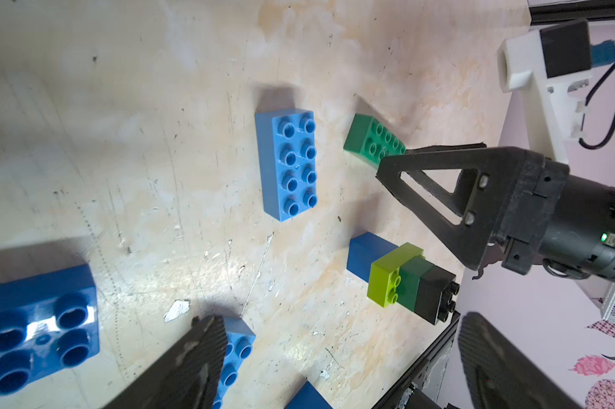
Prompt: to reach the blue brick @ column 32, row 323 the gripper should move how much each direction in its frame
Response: 4.3 inches left, 0.0 inches up, 0.1 inches forward.

